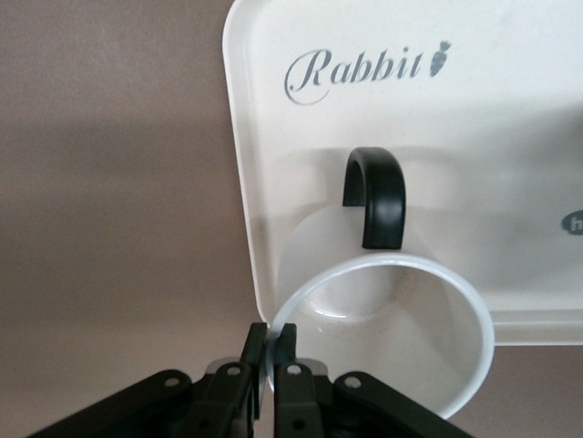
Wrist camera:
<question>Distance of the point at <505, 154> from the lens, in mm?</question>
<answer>About 198 millimetres.</answer>
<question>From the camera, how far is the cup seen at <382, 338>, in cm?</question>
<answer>The cup seen at <382, 338> sits about 20.4 centimetres away.</answer>
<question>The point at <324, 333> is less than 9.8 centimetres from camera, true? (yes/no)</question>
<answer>No</answer>
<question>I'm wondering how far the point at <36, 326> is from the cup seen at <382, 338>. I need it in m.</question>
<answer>Looks like 0.265 metres.</answer>
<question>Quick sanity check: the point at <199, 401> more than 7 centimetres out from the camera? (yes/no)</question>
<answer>Yes</answer>
